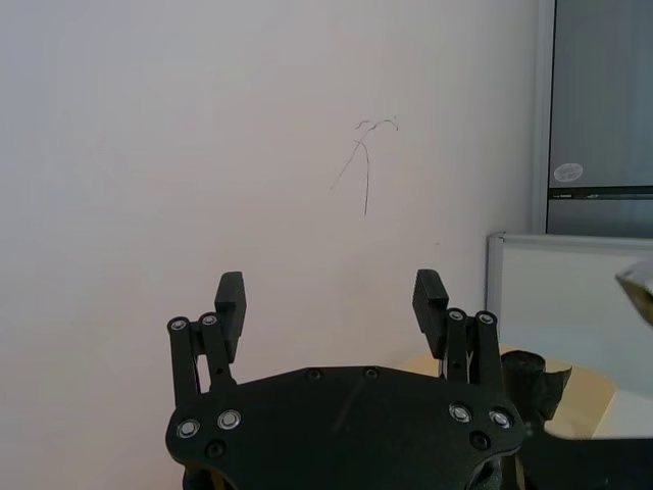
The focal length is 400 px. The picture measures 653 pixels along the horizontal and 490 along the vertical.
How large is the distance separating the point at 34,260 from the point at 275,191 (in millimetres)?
243

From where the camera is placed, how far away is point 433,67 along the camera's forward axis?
2.223 feet

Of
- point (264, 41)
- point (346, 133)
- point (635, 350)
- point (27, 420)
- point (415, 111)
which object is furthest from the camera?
point (635, 350)

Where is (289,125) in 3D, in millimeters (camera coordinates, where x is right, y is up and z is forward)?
(-45, 133, 470)

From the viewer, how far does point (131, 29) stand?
33.4cm

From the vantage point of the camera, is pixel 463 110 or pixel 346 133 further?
pixel 463 110

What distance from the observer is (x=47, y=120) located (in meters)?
0.301

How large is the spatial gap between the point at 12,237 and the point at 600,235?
3.922 ft

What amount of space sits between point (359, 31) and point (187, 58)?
263 mm

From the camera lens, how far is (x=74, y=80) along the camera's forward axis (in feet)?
1.017

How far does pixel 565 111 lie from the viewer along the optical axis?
1.037 metres

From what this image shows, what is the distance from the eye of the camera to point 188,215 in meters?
0.392

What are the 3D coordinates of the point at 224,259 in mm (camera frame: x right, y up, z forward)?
(-109, -22, 427)

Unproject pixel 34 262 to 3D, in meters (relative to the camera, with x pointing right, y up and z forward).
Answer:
(-0.225, -0.018, 0.305)

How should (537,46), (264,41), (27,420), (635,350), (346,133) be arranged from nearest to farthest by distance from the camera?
(27,420) → (264,41) → (346,133) → (635,350) → (537,46)

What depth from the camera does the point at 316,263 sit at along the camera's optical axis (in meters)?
0.531

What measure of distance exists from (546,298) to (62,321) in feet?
2.831

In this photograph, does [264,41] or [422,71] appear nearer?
[264,41]

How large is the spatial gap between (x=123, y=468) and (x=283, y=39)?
0.461m

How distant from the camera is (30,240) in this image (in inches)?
11.87

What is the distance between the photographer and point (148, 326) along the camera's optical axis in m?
0.373

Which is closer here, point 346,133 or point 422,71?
point 346,133

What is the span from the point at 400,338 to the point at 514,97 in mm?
641
